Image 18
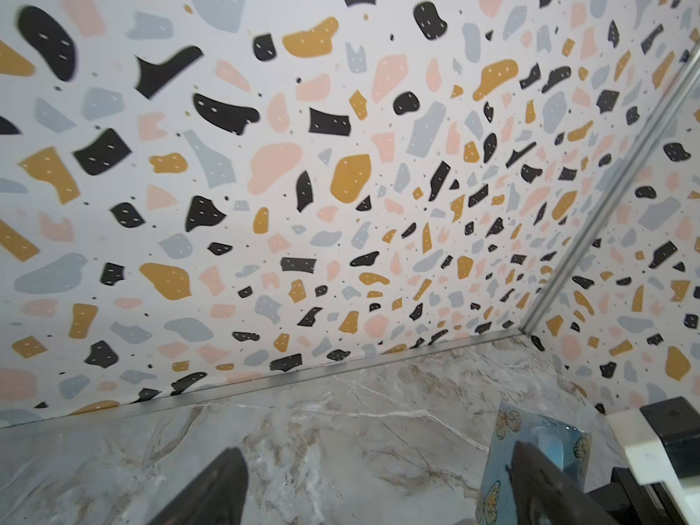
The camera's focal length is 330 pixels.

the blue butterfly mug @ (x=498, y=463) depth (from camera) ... 29 centimetres
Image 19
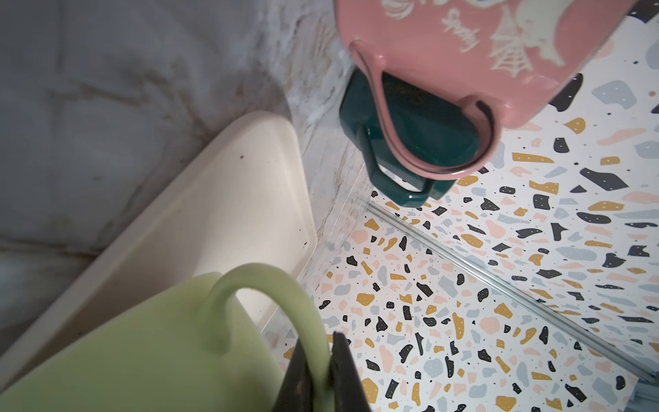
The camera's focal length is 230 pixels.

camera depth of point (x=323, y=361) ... 7 centimetres
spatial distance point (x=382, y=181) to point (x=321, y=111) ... 7 centimetres
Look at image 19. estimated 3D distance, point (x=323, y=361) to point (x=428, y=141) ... 16 centimetres
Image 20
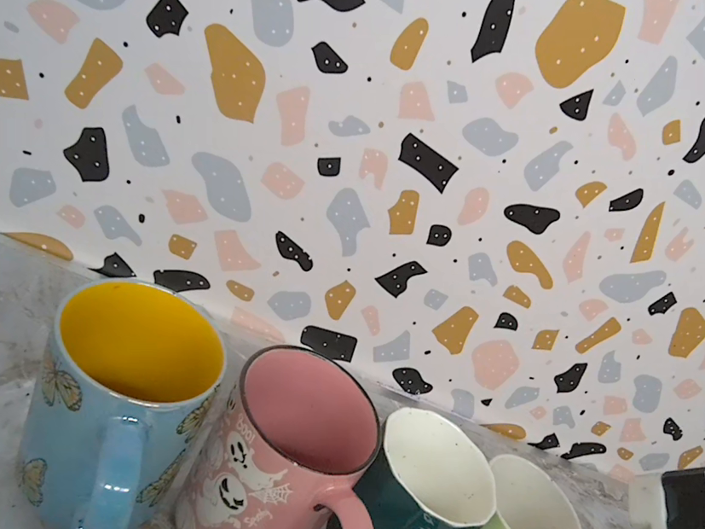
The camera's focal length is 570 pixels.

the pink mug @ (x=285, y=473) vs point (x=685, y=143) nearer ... the pink mug @ (x=285, y=473)
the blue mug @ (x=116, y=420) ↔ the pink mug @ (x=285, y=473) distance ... 8 centimetres
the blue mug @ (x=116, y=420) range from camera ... 27 centimetres
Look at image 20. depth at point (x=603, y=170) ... 50 centimetres
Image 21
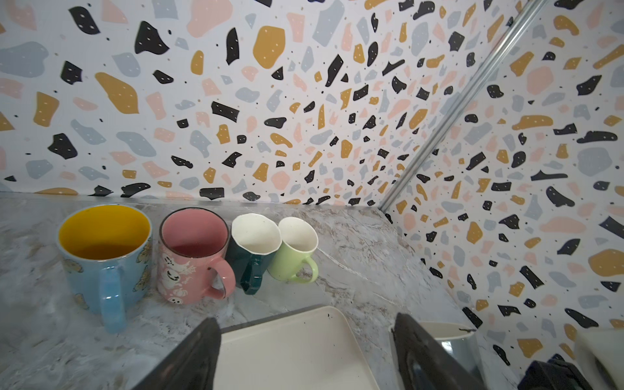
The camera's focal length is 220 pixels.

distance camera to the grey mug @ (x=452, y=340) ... 19 centimetres
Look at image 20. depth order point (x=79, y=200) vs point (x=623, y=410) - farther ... point (x=623, y=410)
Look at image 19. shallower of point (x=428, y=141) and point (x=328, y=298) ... point (x=428, y=141)
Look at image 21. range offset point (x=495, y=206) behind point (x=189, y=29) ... 31 centimetres
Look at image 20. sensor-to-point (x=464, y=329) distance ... 57 centimetres
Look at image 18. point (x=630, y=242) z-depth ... 67 centimetres
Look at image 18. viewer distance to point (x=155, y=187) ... 36 centimetres
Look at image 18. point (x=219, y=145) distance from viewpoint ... 36 centimetres
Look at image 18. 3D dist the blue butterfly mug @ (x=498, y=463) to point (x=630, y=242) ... 65 centimetres
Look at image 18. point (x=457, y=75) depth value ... 42 centimetres
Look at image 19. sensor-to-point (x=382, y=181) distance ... 17 centimetres
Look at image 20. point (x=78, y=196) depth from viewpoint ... 49 centimetres
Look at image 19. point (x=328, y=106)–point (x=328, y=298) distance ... 71 centimetres
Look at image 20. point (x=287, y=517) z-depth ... 30 centimetres
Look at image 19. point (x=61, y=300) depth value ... 8 centimetres
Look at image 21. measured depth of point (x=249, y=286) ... 32 centimetres
